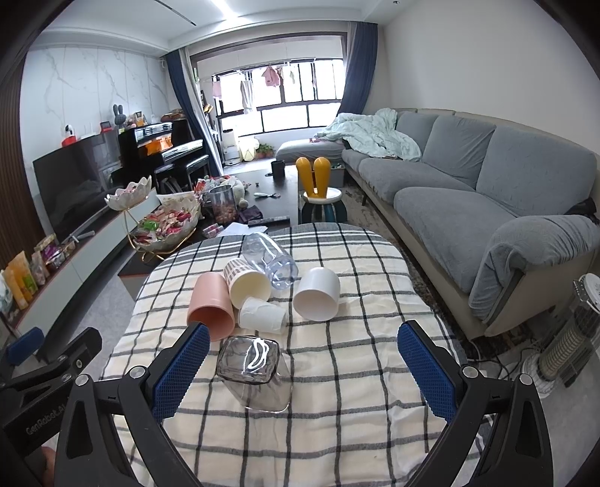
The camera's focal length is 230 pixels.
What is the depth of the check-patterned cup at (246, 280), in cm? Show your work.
True size: about 6.3 cm
Edges: (228, 286), (265, 274)
Size in the image = sqrt((265 - 228)^2 + (286 - 274)^2) = 39 px
Depth = focal length * true size / size in the image = 230 * 6.3 / 39 = 37.2 cm
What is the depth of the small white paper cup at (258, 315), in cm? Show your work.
True size: about 7.2 cm
Edges: (239, 310), (287, 323)
Size in the image = sqrt((287 - 239)^2 + (323 - 310)^2) = 50 px
Depth = focal length * true size / size in the image = 230 * 7.2 / 50 = 33.1 cm
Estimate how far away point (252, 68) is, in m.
3.009
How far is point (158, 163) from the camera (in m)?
1.893
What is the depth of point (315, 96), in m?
3.726
